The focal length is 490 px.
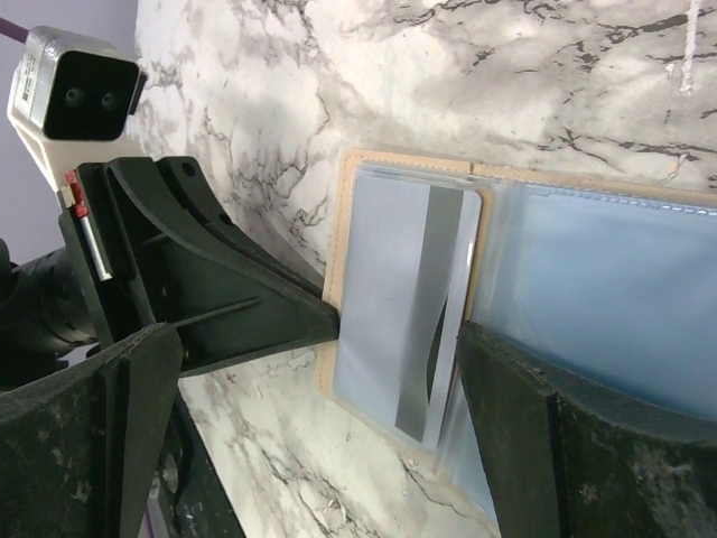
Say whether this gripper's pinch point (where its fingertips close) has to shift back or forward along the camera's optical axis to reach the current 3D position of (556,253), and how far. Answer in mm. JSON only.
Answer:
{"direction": "back", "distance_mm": 20}

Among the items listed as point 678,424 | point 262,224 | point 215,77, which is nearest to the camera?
point 678,424

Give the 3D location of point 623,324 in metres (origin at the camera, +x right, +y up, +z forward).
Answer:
(0.061, -0.013, 0.115)

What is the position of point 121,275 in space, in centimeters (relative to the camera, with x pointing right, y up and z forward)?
(-10.3, -0.3, 20.5)

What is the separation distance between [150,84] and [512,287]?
43.4cm

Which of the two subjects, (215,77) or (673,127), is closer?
(673,127)

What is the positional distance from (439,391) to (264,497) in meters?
0.16

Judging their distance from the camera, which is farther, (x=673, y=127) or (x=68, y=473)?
(x=673, y=127)

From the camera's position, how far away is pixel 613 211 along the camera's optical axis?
11.8cm

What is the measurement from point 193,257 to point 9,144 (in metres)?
0.47

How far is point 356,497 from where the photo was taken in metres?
0.20

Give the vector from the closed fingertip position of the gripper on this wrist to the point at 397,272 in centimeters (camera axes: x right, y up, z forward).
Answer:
(2.6, 1.8, 2.6)

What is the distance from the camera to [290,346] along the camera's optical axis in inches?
8.00

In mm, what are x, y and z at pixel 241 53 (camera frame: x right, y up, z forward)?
(-71, 130, 289)

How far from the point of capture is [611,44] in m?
0.12

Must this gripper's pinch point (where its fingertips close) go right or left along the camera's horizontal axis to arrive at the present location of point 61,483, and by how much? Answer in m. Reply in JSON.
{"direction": "left", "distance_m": 0.040}

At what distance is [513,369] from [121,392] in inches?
3.40

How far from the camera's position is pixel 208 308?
0.704 ft

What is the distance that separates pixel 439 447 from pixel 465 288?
0.06 meters

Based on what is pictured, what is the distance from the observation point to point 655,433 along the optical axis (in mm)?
66

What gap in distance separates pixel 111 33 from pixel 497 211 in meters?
0.55

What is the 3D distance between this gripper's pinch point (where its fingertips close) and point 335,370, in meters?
0.06

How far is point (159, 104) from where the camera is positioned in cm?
42.9

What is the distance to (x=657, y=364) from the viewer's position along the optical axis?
0.11 meters

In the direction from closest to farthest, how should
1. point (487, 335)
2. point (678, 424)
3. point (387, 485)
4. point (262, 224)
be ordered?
point (678, 424) < point (487, 335) < point (387, 485) < point (262, 224)

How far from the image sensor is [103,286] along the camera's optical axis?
0.21 metres

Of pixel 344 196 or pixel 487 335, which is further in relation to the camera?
pixel 344 196
